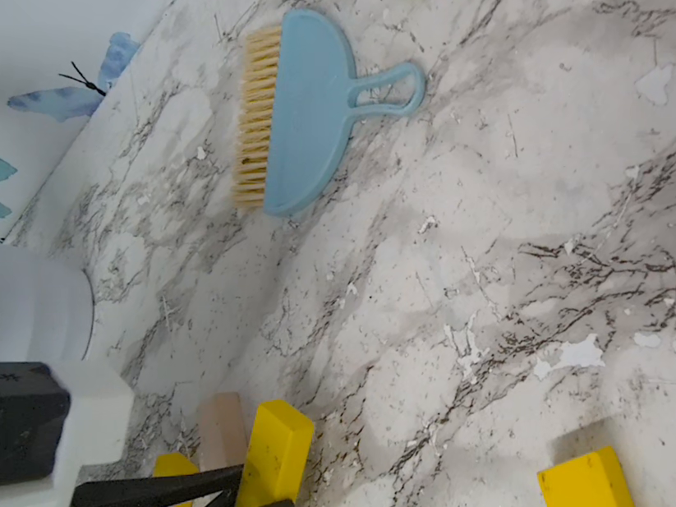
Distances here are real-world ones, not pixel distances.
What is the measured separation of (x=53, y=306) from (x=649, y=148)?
1.593 feet

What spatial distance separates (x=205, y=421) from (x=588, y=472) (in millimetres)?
262

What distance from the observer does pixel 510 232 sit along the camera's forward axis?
0.24 metres

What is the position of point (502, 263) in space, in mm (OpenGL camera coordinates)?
(76, -4, -245)

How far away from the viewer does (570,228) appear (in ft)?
0.72

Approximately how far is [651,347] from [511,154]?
106 millimetres

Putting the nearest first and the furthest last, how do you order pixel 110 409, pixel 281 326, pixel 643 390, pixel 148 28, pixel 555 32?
pixel 643 390 → pixel 110 409 → pixel 555 32 → pixel 281 326 → pixel 148 28

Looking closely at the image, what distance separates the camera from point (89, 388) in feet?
0.70

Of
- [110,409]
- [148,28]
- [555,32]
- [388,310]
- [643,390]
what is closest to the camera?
[643,390]

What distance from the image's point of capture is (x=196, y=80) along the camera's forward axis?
0.48 m

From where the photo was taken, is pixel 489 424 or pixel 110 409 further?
pixel 489 424

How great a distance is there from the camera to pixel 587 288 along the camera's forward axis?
0.691 feet

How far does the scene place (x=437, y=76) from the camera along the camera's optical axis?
0.955ft

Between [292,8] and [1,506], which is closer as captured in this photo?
[1,506]

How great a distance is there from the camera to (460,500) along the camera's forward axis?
0.25 meters

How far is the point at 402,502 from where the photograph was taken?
27.4 cm

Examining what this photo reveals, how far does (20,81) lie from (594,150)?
0.57m

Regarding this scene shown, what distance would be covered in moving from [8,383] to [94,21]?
1.480ft

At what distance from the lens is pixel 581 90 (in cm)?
22.4

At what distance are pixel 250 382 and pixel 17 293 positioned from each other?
231mm

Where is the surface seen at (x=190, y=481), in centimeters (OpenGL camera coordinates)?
(-6.3, -10.0, -28.8)

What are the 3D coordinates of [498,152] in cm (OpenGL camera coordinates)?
(7.7, 4.5, -25.5)
